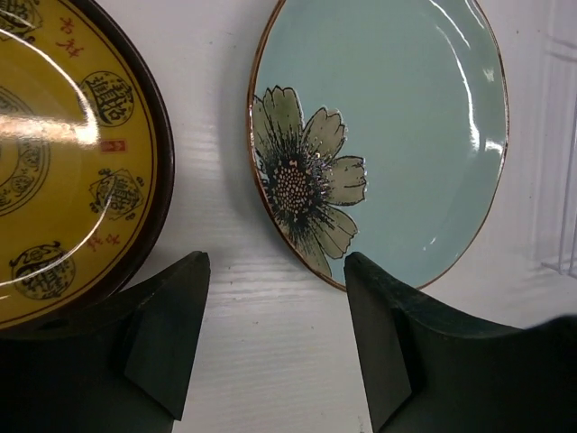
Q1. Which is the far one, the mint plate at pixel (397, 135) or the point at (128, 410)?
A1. mint plate at pixel (397, 135)

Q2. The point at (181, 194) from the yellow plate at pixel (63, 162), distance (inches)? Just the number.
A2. 1.9

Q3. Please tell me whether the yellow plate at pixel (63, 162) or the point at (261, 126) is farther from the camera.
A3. point at (261, 126)

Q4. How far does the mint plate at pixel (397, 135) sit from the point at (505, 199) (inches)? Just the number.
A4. 5.2

